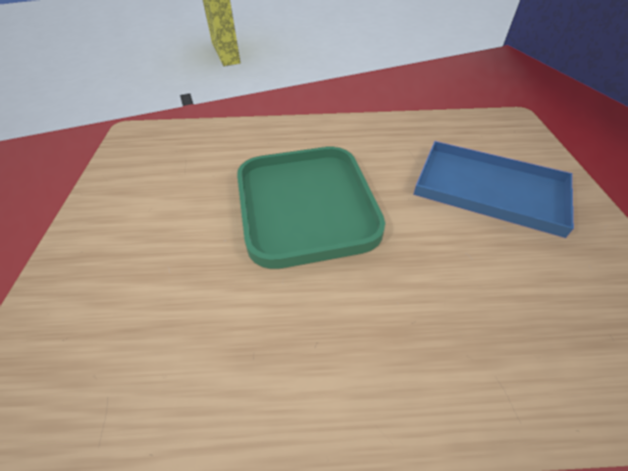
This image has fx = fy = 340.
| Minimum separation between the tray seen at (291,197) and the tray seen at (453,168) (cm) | 5.1 cm |
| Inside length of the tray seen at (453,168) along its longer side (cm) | 15.3 cm |
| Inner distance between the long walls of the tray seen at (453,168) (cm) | 9.1 cm |
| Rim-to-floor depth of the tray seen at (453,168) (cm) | 1.3 cm |
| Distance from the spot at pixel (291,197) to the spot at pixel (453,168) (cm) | 20.3 cm |
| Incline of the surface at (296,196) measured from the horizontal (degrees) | 0 degrees |
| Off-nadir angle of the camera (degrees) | 41 degrees |
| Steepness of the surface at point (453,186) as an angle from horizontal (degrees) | 0 degrees |
